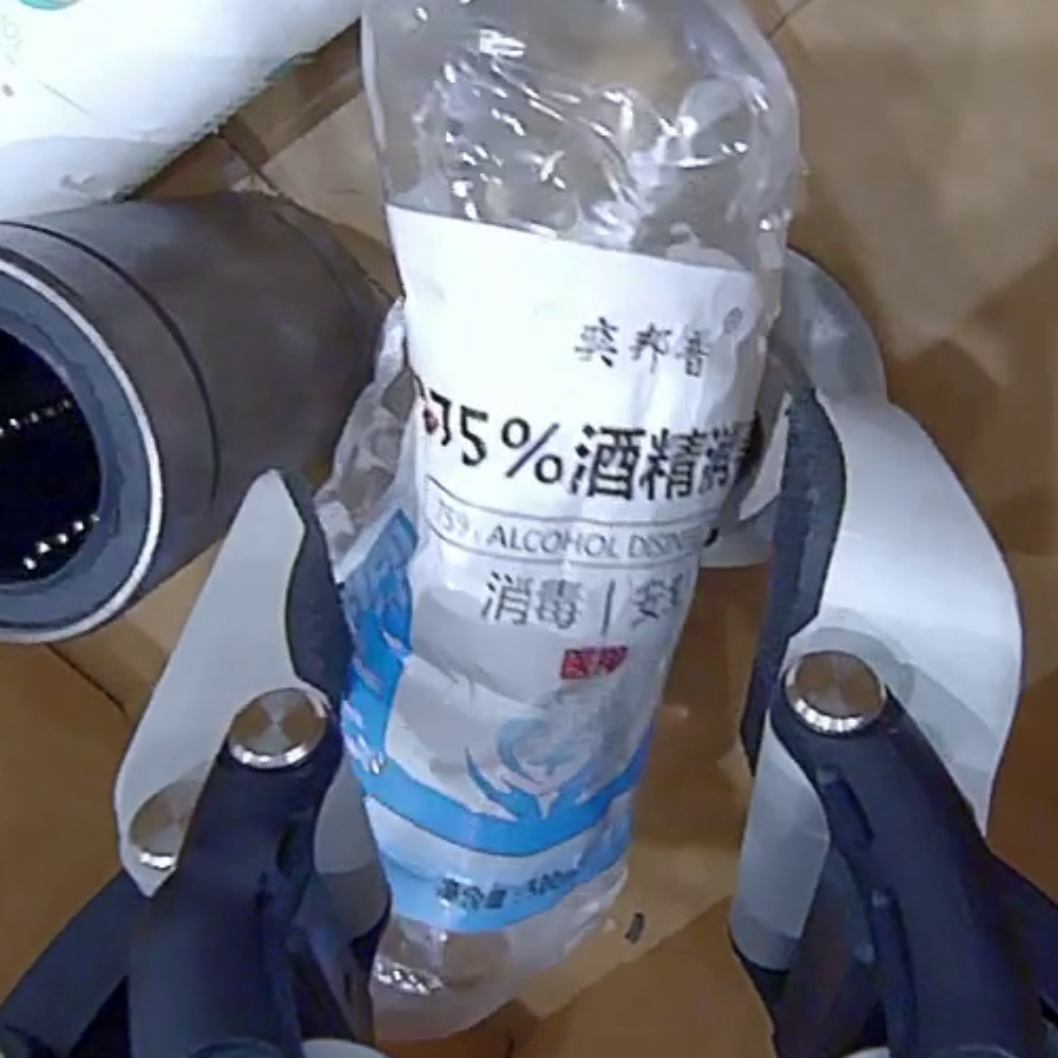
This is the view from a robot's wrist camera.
I need the width of the label @ (580, 430).
=> ~1.5 in
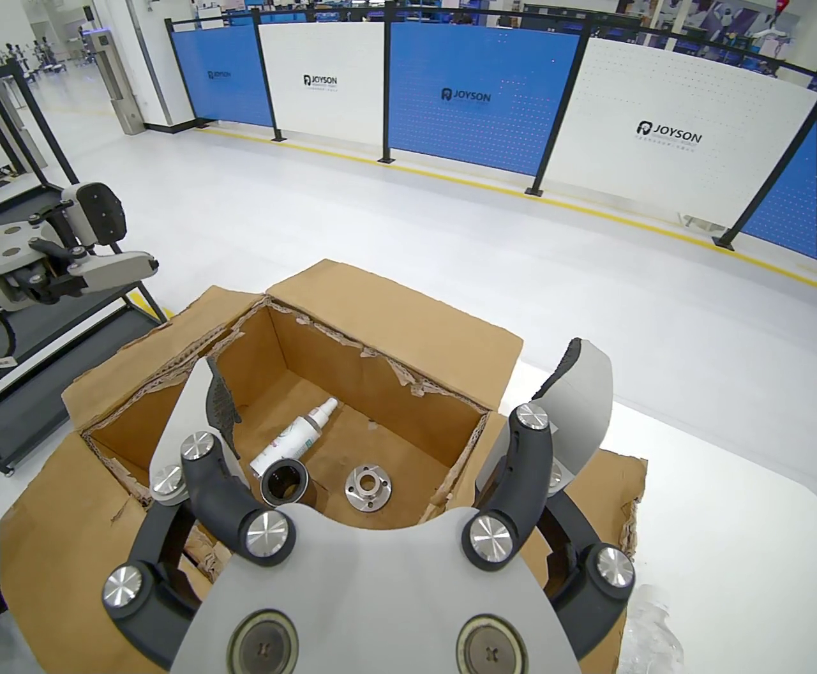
I need the width of the metal bushing @ (367, 483).
=> ~2.2 in
